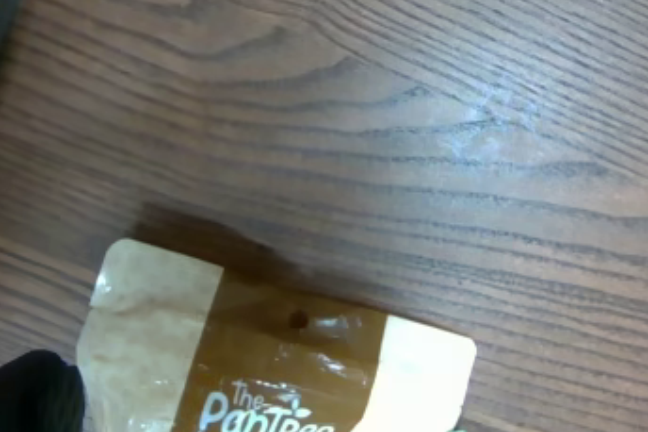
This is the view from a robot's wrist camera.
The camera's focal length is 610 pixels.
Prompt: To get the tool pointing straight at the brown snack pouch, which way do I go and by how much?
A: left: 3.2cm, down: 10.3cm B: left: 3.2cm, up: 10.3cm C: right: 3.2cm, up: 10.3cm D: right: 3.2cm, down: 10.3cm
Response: A: left: 3.2cm, down: 10.3cm

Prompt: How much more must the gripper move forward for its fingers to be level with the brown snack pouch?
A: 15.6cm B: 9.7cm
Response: B: 9.7cm

